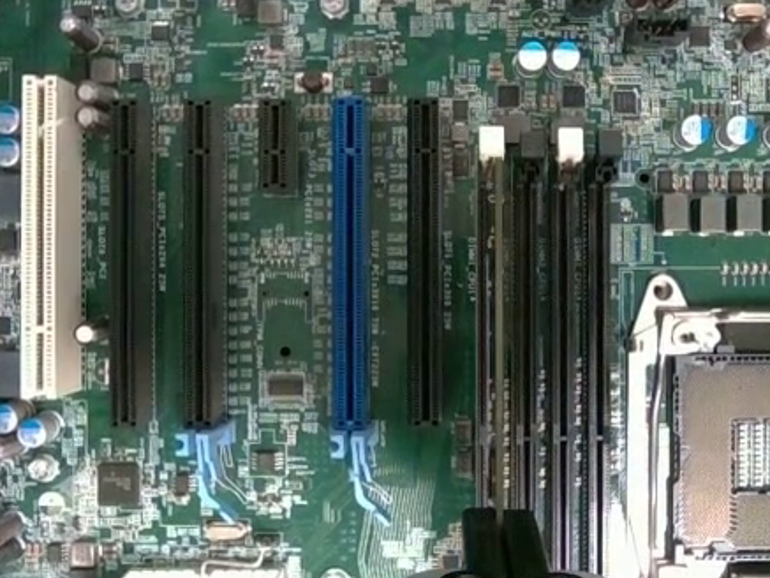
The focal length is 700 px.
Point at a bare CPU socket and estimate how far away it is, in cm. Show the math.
Pixel: (760, 450)
Endpoints: (761, 355), (761, 552)
Apparent span = 552 - 355 = 197 px
True span ≈ 5.7 cm
Distance from the camera = focal length × true span / apparent span = 700 × 5.7 / 197 = 20.3 cm
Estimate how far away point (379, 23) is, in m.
0.199
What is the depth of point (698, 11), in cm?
20.0
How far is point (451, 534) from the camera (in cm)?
19.8
